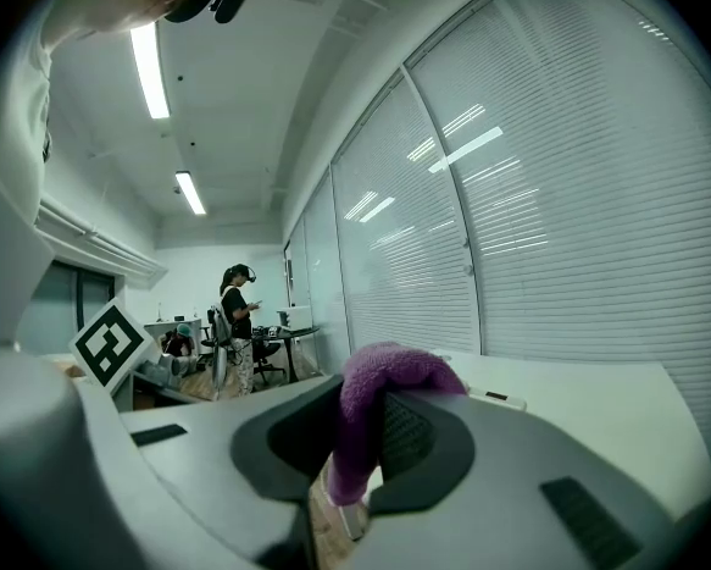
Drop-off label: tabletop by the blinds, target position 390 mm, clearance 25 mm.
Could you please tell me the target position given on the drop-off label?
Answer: The target position on the label is 390 mm.
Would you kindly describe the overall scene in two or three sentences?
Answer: A gripper is holding a fuzzy purple cloth-like item in a bright, white-walled room. Glass panels with blinds run along the right side, and a pale tabletop sits beneath them. In the background, a person in a dark top stands near desks and office chairs, with someone else low down further left.
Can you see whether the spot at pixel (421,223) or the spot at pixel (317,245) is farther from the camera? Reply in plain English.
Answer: The spot at pixel (317,245) is farther.
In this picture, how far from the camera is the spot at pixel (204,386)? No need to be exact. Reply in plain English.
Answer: Looks like 2.0 m.
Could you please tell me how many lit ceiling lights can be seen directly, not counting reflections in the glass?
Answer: Two lights
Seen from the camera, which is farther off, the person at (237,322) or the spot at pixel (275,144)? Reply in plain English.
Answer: The spot at pixel (275,144) is the more distant one.
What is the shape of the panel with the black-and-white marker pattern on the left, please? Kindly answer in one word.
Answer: Square
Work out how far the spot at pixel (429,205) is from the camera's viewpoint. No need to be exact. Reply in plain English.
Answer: 0.8 m.
